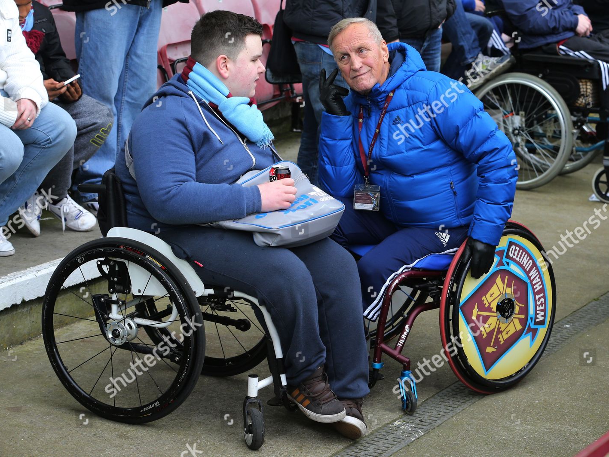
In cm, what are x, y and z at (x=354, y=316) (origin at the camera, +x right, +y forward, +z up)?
(16, 263, -29)

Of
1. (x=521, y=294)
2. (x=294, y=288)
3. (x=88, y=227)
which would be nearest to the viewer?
(x=294, y=288)

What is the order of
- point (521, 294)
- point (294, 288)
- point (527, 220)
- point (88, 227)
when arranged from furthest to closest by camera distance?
point (527, 220) → point (88, 227) → point (521, 294) → point (294, 288)

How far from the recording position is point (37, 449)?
8.35ft

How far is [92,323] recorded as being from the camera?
11.6 feet

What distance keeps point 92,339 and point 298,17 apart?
6.06 ft

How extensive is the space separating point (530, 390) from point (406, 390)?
542 mm

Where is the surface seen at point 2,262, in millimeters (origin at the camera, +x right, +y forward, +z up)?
(-1300, 3429, -144)

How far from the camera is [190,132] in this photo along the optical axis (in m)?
2.54

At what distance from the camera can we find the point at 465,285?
2.82 metres

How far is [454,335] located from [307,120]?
79.9 inches

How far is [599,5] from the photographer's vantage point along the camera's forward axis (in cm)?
595

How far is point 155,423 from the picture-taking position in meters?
2.75

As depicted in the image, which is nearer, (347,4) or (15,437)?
(15,437)

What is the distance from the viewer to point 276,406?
2.89 metres

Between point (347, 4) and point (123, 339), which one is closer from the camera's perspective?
point (123, 339)

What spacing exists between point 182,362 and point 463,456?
37.5 inches

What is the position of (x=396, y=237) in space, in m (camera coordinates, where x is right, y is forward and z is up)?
(0.34, 2.95, -0.03)

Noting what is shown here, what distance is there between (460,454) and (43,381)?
61.7 inches

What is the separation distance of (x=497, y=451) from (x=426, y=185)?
965 millimetres

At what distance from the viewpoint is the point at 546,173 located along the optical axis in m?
5.74

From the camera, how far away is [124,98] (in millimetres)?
4175

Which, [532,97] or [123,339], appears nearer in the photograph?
[123,339]
